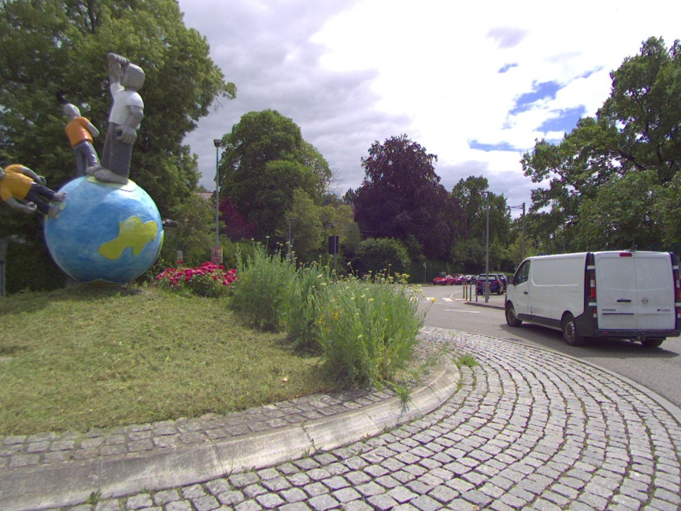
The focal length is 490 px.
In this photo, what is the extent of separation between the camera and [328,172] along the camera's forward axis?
49401mm

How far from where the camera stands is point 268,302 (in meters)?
7.74

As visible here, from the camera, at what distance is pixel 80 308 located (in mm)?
6594

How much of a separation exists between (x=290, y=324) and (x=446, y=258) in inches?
2904

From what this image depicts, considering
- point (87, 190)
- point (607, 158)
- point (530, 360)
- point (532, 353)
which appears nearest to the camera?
point (87, 190)

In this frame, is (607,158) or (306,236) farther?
(607,158)

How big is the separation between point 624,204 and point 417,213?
1879 inches

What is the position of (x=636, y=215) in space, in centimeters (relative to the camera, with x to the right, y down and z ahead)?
(1434, -184, 2400)

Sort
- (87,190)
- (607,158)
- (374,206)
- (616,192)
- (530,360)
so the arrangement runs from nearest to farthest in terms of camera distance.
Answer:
(87,190)
(530,360)
(616,192)
(607,158)
(374,206)

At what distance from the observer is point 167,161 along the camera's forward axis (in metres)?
28.4

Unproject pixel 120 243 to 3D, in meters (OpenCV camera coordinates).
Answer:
(-3.48, -0.18, 7.66)

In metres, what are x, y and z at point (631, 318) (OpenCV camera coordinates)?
(5.59, 1.17, 9.50)

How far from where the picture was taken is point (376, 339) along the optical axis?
6.04 m

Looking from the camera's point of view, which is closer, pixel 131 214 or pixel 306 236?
pixel 131 214

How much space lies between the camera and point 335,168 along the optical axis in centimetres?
4702

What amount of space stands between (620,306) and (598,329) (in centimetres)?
59

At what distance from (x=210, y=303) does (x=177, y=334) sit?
2.16m

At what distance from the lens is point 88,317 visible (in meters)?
6.30

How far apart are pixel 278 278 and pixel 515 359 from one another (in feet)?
13.6

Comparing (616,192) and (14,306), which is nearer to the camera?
(14,306)

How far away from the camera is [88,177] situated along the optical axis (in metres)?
7.70

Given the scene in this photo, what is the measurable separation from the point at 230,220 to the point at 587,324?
3204 centimetres

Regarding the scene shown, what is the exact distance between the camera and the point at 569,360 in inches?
327
